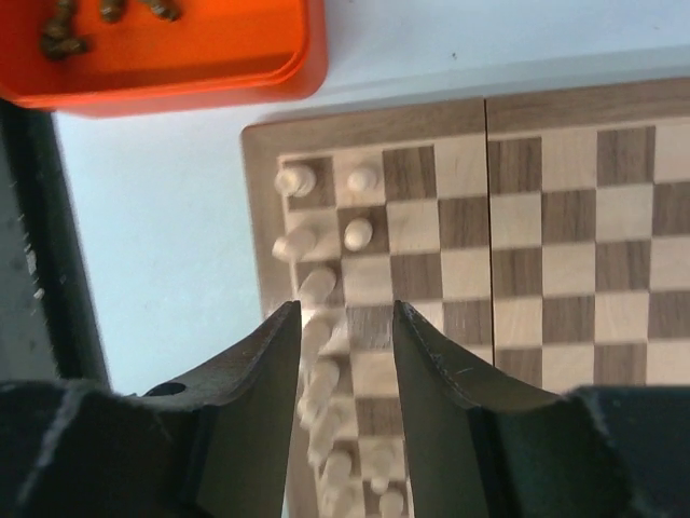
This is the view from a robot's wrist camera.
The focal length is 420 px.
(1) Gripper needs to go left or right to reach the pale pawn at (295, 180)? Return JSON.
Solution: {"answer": "left"}
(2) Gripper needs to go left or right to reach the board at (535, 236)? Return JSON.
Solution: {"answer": "right"}
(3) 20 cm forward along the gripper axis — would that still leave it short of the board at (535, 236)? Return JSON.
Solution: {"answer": false}
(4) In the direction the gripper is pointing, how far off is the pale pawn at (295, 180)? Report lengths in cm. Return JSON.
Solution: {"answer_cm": 9.3}
